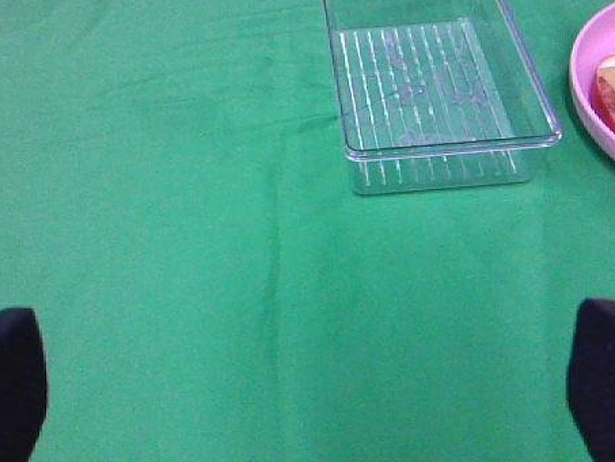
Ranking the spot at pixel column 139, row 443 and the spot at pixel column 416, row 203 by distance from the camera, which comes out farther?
The spot at pixel column 416, row 203.
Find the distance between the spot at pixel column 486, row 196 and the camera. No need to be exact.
0.44 m.
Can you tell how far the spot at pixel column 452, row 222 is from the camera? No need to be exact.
0.43 m.
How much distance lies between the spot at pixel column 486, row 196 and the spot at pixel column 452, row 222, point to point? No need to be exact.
0.03 m.
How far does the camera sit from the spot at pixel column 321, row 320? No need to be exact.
0.40 m.
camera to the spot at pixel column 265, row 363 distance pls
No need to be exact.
0.38 m.
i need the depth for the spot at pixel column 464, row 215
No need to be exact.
0.43 m.
